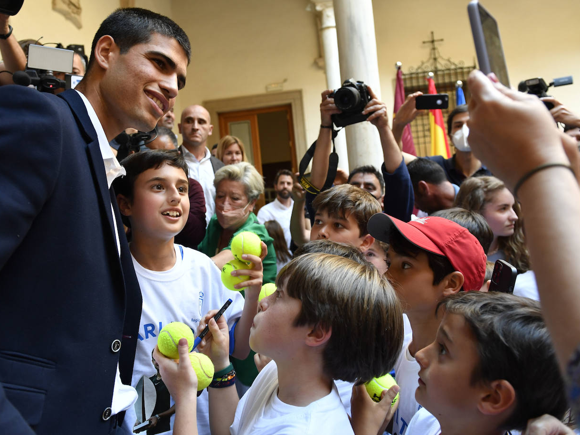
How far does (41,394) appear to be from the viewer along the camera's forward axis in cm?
103

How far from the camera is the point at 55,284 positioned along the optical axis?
1.07 metres

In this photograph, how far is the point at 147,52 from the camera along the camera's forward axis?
1.47m

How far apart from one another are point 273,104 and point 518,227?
26.4ft

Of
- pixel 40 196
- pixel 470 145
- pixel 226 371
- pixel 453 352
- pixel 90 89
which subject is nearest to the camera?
pixel 470 145

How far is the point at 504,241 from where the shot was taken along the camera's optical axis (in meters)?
2.82

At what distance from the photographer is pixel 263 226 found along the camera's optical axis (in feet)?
10.5

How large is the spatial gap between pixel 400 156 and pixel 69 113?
1.77 metres

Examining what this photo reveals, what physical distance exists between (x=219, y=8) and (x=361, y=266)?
9.93 metres

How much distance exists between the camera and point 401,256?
186 cm

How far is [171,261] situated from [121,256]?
70 centimetres

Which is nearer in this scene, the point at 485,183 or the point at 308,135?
the point at 485,183

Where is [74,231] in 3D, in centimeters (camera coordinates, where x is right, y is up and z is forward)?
(-45, -3, 111)

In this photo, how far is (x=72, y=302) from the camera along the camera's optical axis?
1.09 meters

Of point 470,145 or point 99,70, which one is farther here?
point 99,70

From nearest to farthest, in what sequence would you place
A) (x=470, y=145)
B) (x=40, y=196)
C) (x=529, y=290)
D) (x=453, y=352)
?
(x=470, y=145)
(x=40, y=196)
(x=453, y=352)
(x=529, y=290)

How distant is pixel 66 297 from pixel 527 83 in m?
2.73

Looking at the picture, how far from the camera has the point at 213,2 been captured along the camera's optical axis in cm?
1034

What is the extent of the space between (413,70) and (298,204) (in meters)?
7.92

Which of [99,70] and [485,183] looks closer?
[99,70]

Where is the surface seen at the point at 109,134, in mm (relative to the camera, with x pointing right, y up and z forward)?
(-507, 232, 1480)

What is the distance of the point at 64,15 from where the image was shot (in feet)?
22.1

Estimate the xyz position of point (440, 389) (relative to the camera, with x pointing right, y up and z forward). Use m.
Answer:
(0.34, -0.39, 1.19)
